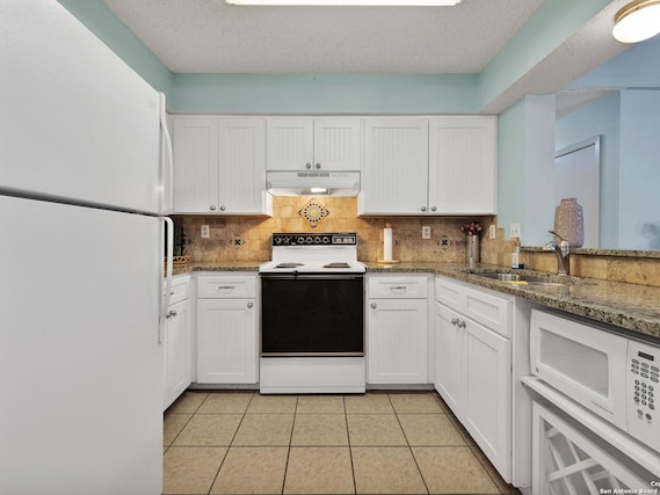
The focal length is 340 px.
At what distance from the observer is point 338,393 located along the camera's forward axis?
245 centimetres

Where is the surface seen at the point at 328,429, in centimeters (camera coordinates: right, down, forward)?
(-1, 107, 200)

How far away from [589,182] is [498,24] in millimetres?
2046

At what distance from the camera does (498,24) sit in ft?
6.91

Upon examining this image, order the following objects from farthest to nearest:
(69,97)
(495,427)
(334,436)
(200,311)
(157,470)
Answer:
(200,311), (334,436), (495,427), (157,470), (69,97)

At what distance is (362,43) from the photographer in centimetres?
231

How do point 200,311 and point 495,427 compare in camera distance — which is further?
point 200,311

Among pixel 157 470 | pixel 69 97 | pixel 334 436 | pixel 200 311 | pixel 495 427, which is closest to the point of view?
pixel 69 97

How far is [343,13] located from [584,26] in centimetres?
123

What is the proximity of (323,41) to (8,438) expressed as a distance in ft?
8.07

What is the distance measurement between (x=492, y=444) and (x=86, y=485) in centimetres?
158

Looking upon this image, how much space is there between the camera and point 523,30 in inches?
82.6

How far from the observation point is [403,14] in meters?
2.02

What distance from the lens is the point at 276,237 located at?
2.94 m

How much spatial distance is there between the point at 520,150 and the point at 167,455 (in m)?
2.92

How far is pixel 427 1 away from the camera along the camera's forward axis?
5.99 feet

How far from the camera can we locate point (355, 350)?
244 centimetres

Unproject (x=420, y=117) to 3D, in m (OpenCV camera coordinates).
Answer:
(0.74, -1.06, 2.78)

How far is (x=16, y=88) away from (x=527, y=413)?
6.29ft

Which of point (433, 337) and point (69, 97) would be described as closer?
point (69, 97)

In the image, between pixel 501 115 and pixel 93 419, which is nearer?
pixel 93 419

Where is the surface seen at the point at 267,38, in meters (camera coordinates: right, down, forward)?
(-0.42, -1.39, 2.25)

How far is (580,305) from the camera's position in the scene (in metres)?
1.04
